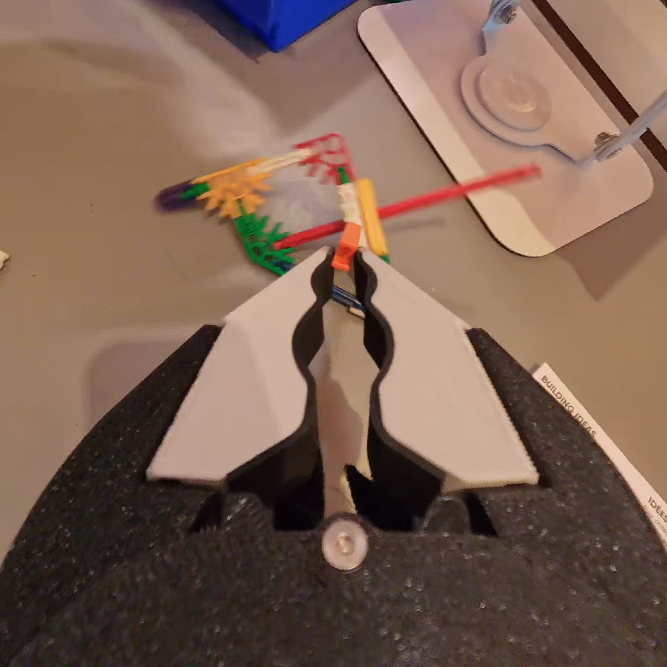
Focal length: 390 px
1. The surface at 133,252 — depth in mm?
197
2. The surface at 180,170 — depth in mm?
213
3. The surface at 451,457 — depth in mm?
68
